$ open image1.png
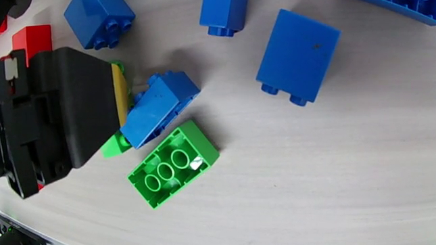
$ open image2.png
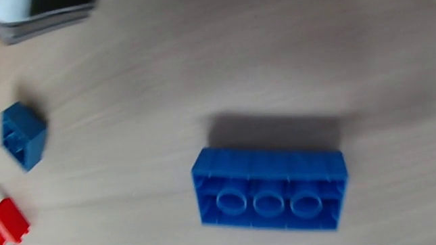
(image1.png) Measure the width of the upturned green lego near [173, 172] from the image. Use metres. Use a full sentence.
To fit around the upturned green lego near [173, 172], the fingers should spread 0.031 meters.
